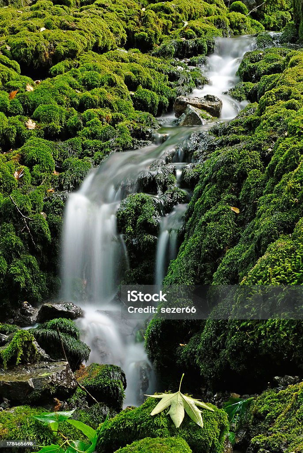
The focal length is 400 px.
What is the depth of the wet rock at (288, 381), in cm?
274.6
